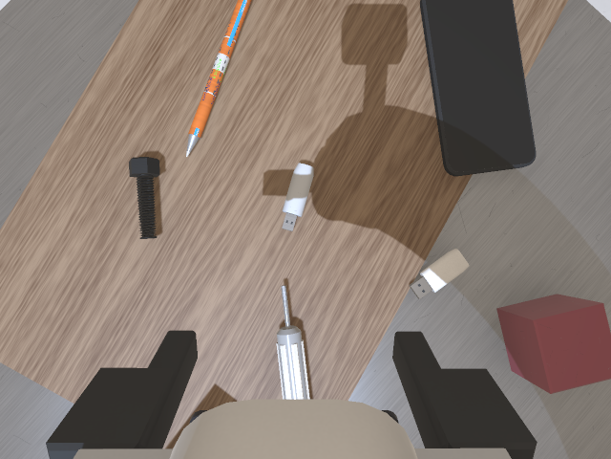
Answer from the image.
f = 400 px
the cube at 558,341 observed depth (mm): 252
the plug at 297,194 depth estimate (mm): 283
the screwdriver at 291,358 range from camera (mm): 274
